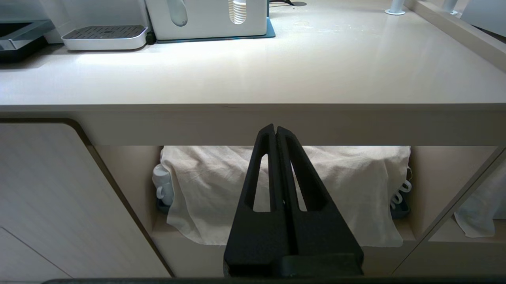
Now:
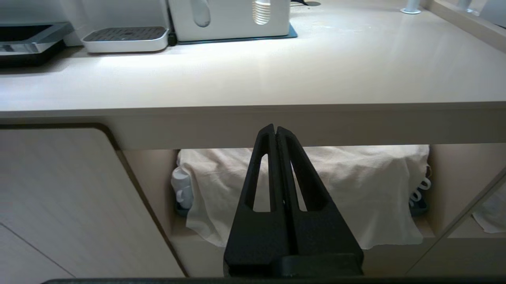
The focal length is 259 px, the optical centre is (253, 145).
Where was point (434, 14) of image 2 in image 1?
[418, 15]
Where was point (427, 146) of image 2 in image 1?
[408, 148]
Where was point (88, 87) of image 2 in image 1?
[61, 83]
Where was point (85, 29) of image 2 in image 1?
[66, 27]
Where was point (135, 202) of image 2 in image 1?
[111, 197]
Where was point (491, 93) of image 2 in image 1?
[455, 95]
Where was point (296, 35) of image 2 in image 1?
[274, 35]
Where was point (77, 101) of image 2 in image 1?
[47, 97]
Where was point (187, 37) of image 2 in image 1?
[165, 36]
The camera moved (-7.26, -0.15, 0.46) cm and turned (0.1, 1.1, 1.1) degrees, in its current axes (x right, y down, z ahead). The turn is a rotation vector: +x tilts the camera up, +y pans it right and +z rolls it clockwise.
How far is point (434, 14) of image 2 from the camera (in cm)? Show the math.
In image 1: (418, 15)
Lens distortion: small
Corrected for the turn = (418, 15) rotated by (-0.1, -1.1, -1.1) degrees = (408, 14)
Shift in x = 408 - 434 = -26 px
Pixels from centre = 408 - 253 = 155 px
Depth = (focal length × move right - pixels from centre × move ahead) / shift = (259 × (-7.26) - 155 × 0.46) / (-26) = (-1880.34 - 71.3) / (-26) = -1951.64 / (-26) = 75.1 cm
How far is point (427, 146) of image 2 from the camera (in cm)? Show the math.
In image 1: (408, 148)
Lens distortion: small
Corrected for the turn = (408, 148) rotated by (-0.1, -1.1, -1.1) degrees = (401, 146)
Shift in x = 401 - 427 = -26 px
Pixels from centre = 401 - 253 = 148 px
Depth = (focal length × move right - pixels from centre × move ahead) / shift = (259 × (-7.26) - 148 × 0.46) / (-26) = (-1880.34 - 68.08) / (-26) = -1948.42 / (-26) = 74.9 cm
